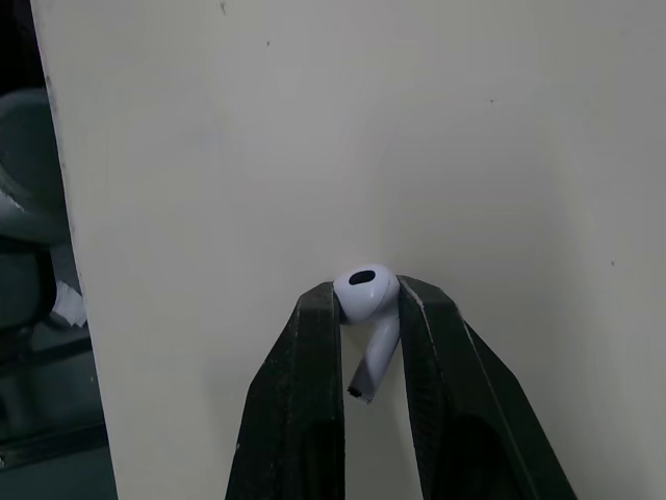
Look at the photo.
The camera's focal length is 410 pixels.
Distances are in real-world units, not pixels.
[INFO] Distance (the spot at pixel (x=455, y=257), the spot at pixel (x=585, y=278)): 32 mm
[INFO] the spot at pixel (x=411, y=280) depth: 93 mm
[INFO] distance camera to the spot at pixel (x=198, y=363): 108 mm
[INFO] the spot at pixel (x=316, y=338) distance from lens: 72 mm
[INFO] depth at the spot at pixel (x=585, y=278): 99 mm
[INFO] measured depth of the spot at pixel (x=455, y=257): 101 mm
